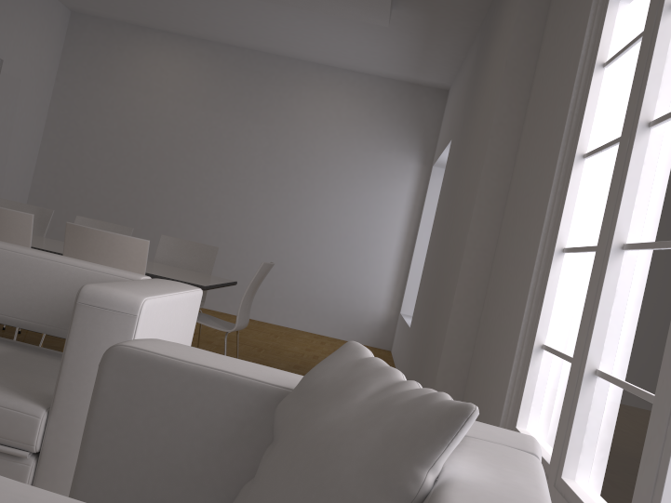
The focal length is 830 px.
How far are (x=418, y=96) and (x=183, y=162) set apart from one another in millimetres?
3229

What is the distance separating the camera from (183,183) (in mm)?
10942

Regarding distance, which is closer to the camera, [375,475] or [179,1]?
[375,475]

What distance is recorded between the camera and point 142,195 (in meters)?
11.0

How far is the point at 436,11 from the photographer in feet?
25.2

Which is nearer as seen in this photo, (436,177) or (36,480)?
(36,480)

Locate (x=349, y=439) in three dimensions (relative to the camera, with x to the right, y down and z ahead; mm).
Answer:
(18, 250, 1104)

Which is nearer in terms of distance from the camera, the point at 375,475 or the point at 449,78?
the point at 375,475

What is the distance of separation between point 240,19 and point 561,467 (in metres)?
7.83

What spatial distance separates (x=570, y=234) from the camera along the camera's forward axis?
3428 mm

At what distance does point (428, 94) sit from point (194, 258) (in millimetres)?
5376

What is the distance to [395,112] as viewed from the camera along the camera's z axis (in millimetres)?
10850

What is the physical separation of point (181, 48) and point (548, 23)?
277 inches

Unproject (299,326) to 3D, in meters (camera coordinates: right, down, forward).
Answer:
(-0.48, 0.99, 10.86)

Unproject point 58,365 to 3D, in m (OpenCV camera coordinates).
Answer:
(-0.90, 0.37, 2.68)

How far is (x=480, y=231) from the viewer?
5.05m

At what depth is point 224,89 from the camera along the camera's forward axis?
1093 centimetres

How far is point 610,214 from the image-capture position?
9.00 feet

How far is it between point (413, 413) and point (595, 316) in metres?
1.76

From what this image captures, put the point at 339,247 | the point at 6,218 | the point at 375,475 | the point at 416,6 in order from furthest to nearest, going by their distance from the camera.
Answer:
the point at 339,247 → the point at 416,6 → the point at 6,218 → the point at 375,475

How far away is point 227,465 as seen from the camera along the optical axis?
1.41 meters

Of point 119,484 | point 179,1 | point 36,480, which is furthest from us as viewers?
point 179,1

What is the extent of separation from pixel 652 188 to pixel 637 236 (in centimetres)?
16
